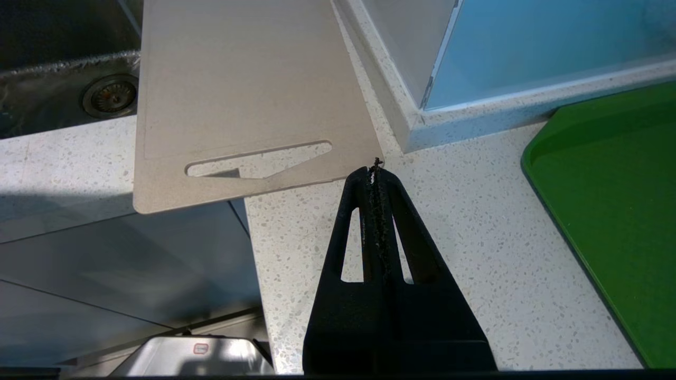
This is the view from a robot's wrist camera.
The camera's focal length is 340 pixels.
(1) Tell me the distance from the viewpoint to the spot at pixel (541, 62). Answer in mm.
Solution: The camera is separated from the spot at pixel (541, 62) by 312 mm.
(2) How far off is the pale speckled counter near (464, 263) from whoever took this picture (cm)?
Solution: In this image, the depth of the pale speckled counter near (464, 263) is roughly 31.0 cm.
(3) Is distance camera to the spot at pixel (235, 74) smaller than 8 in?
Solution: nope
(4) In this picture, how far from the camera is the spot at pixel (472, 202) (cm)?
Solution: From the lens, the spot at pixel (472, 202) is about 34.0 cm away.
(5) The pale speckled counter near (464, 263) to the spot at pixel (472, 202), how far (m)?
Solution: The distance separating the pale speckled counter near (464, 263) and the spot at pixel (472, 202) is roughly 0.065 m.
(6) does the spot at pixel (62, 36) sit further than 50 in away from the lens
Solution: nope
